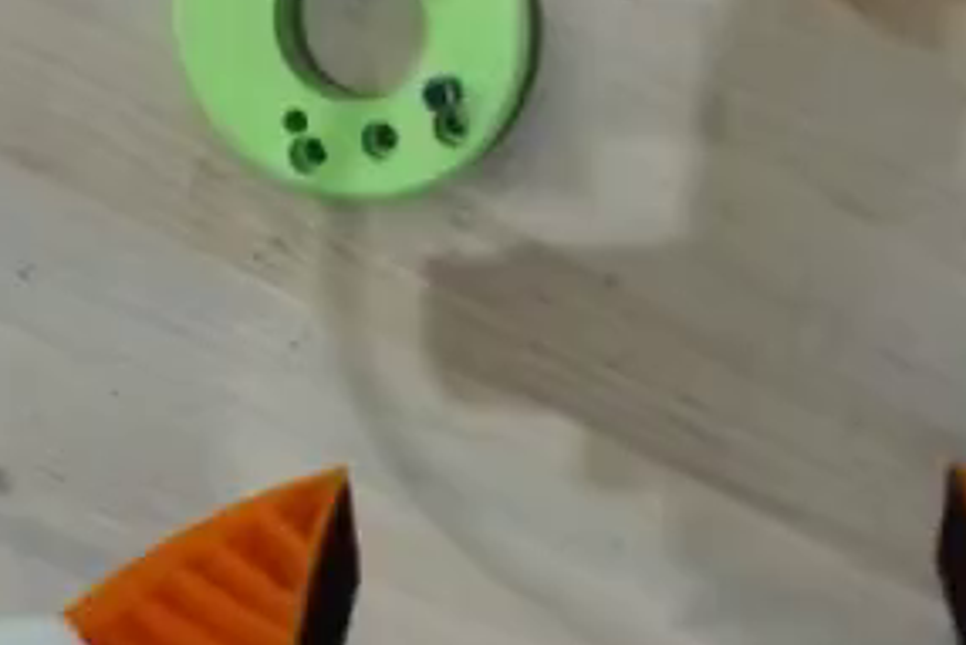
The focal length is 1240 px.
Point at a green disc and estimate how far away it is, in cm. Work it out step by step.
Position in the image: (464, 96)
Edge pixels: (177, 27), (531, 27)
Size in pixels = 531 - 177 = 354 px
Actual size ≈ 8.8 cm
Distance = focal length × actual size / size in pixels = 1240 × 8.8 / 354 = 30.8 cm
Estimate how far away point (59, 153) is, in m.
0.34
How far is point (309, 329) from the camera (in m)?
0.35
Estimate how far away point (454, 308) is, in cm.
35.3
